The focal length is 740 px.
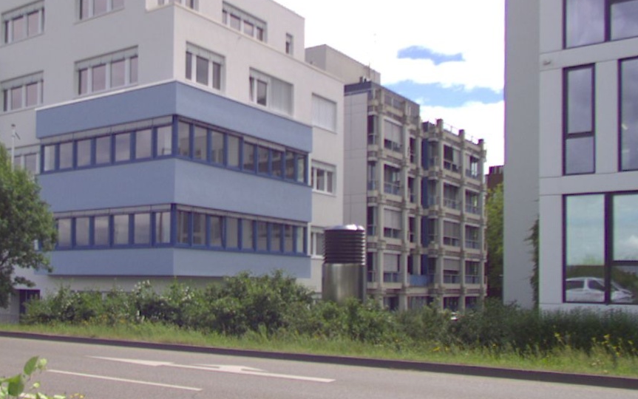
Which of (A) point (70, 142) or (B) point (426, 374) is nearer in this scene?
(B) point (426, 374)

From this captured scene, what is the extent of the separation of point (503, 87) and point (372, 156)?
3111 cm

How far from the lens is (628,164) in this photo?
22.2m

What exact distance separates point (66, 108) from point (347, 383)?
27538 millimetres

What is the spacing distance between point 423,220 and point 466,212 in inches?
420

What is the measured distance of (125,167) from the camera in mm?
31592

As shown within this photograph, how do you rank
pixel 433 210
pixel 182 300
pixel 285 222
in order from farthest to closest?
pixel 433 210 > pixel 285 222 > pixel 182 300

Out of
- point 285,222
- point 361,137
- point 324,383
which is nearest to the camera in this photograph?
point 324,383

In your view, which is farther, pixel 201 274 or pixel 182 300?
pixel 201 274

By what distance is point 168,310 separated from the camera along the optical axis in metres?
22.9

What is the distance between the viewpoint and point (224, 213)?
33.4m

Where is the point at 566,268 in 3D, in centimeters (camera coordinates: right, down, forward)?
(677, 193, 2256)

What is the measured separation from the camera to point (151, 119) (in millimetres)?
31046

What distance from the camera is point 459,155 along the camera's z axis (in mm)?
77973

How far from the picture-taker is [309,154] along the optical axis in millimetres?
40269

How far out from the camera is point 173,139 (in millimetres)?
30584

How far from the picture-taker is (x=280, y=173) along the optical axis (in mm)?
37968

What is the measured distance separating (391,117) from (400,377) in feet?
177

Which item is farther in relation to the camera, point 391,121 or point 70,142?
point 391,121

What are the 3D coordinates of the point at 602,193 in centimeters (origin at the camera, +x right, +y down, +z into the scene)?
(750, -11, 2223)

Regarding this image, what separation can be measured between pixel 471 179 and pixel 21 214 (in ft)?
214

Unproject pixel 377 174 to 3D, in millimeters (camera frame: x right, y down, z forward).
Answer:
(4336, -1841, 60825)

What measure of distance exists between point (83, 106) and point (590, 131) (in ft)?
69.2
